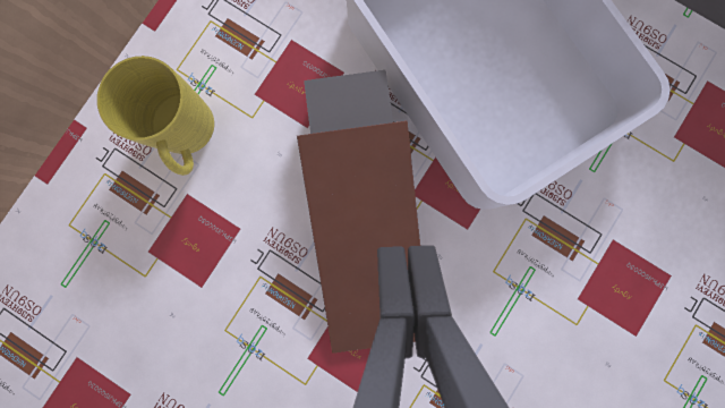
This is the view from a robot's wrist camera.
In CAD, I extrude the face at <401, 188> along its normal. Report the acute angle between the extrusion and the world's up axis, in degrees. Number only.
16
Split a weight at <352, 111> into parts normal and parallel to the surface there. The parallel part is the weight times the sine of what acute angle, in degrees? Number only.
0
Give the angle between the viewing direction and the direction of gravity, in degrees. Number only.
4
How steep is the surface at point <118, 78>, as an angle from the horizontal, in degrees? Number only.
89
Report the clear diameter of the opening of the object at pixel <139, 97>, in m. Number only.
0.077
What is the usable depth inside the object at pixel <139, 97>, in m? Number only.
0.085
